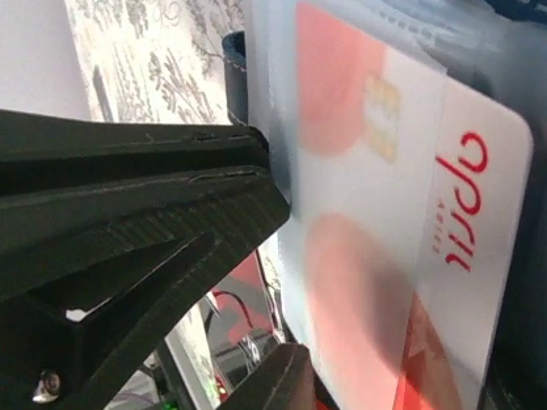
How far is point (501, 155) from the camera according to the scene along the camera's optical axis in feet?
0.191

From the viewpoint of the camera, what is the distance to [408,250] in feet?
0.266

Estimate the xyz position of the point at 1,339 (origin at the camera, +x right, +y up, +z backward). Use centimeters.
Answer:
(-5.2, -2.6, -12.4)

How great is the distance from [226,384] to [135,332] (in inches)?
8.57

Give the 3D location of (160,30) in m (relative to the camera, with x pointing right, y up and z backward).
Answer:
(-0.047, 0.076, -0.252)

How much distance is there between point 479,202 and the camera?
64 mm

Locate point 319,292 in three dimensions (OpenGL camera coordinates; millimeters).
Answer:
(10, -18, -117)

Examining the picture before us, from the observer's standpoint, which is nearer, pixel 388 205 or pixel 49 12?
pixel 388 205

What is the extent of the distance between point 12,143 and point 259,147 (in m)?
0.047

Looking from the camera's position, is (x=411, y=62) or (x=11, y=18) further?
(x=11, y=18)

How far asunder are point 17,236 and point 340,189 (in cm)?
5.6

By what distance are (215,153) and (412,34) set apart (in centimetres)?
6.2

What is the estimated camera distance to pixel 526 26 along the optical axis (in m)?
0.062

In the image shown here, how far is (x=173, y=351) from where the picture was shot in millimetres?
539

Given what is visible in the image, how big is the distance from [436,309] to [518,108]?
32 millimetres

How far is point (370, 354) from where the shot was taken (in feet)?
0.332

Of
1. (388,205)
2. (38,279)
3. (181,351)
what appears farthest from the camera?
(181,351)

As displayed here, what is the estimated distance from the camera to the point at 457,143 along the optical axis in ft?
0.212

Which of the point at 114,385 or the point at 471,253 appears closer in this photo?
the point at 471,253

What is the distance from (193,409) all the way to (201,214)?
0.422m

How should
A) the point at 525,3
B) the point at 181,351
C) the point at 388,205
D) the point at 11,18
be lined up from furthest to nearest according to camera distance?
the point at 11,18, the point at 181,351, the point at 388,205, the point at 525,3

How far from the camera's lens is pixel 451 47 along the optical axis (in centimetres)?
6.6

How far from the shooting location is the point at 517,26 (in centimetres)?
6.2
